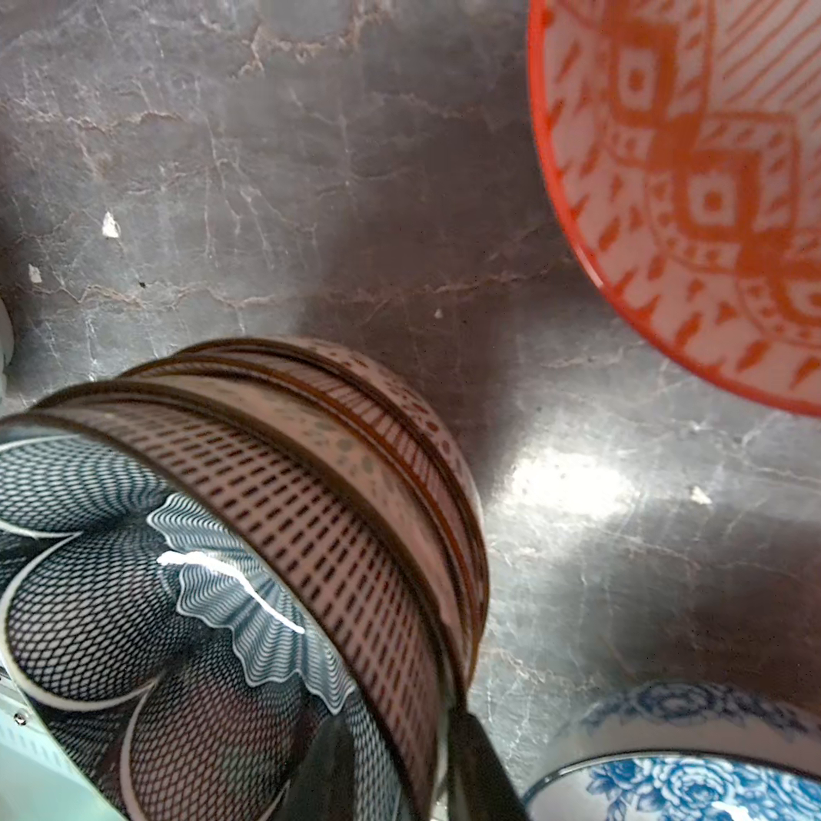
Q: What distance along the pointing axis separates the jaws from the dark flower bowl near (143, 639) (centimeters)?
A: 4.6 cm.
Q: What lateral offset separates the dark flower bowl near (143, 639) from the gripper's fingertips (centimeters)?
A: 7.2 cm left.
